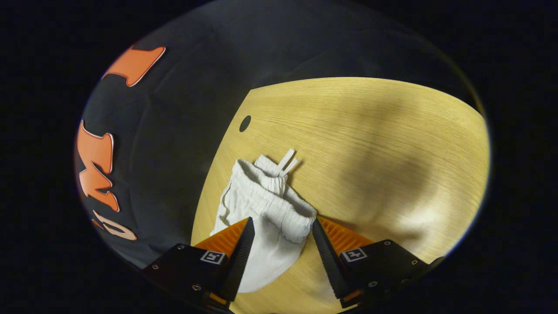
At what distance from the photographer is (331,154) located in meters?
0.163

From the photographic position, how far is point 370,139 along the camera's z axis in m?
0.130

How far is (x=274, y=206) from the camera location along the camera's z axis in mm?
165

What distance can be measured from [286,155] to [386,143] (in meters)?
0.133

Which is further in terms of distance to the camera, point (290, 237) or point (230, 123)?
point (230, 123)

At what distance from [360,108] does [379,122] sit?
3.8 centimetres

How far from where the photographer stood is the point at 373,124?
13.1 cm

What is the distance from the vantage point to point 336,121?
172mm

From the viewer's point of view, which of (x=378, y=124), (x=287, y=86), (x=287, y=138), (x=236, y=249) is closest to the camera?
(x=236, y=249)

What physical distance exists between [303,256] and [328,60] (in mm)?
663

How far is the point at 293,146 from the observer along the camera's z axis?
21.6cm

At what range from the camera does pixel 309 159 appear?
0.186m

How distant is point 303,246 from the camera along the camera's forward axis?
136 mm

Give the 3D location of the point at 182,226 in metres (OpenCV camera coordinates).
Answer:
(-0.470, 0.362, 0.479)

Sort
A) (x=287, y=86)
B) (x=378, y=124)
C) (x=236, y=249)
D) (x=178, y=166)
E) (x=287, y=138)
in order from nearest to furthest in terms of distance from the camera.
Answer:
1. (x=236, y=249)
2. (x=378, y=124)
3. (x=287, y=138)
4. (x=287, y=86)
5. (x=178, y=166)

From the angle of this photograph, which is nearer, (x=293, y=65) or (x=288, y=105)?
(x=288, y=105)

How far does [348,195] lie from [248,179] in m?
0.140

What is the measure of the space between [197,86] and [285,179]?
41.8 centimetres

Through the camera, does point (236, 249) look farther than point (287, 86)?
No

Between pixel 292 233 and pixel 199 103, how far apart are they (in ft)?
1.504

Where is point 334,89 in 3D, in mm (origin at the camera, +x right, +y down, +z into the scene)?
(89, -133, 191)

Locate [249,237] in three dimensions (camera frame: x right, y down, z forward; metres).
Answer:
(-0.030, 0.084, 0.114)

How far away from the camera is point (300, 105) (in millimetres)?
237
